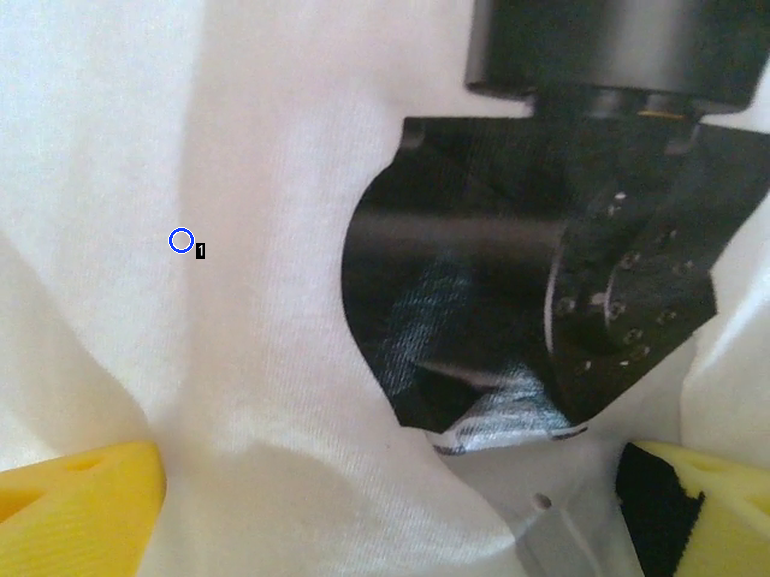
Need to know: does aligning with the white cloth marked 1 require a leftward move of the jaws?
Yes.
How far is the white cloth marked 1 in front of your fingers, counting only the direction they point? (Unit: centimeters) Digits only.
1.3
